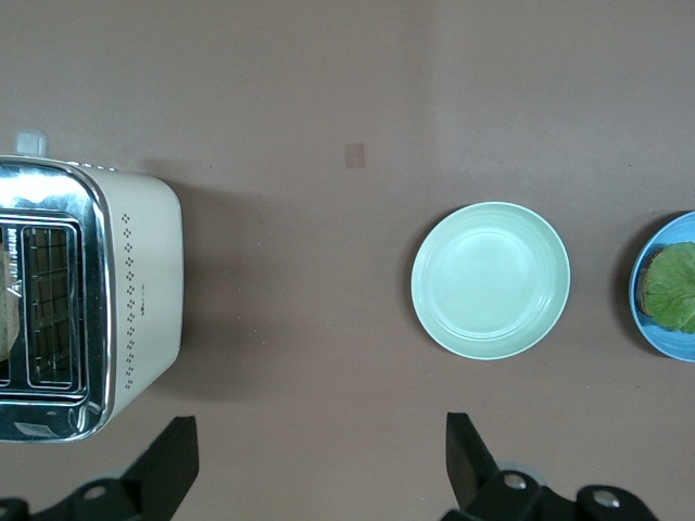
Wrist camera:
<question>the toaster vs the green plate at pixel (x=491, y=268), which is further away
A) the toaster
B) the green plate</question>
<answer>B</answer>
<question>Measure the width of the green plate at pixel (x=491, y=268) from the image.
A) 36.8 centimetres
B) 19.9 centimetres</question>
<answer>B</answer>
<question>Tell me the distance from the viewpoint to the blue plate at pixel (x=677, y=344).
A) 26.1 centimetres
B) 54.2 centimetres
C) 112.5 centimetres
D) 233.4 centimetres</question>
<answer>B</answer>
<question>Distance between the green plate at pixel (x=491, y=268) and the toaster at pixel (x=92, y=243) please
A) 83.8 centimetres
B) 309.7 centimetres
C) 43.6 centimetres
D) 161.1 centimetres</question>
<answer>C</answer>
